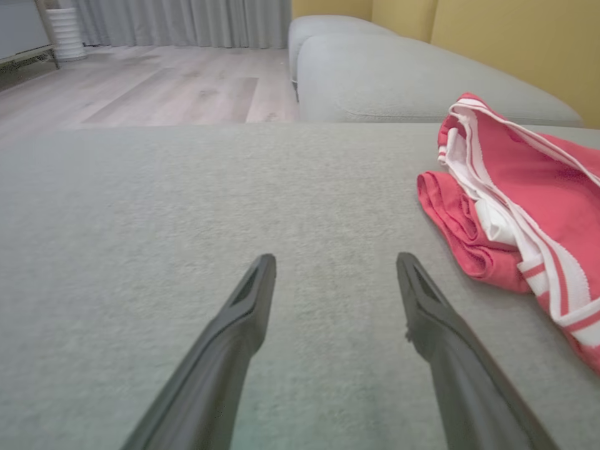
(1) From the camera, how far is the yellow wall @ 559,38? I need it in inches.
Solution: 26.7
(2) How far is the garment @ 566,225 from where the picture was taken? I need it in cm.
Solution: 15.5
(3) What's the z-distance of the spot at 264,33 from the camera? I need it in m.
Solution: 3.131
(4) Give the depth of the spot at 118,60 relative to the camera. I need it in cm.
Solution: 257.2
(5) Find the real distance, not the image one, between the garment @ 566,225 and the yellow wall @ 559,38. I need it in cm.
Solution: 84.9
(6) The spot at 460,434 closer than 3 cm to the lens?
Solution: nope
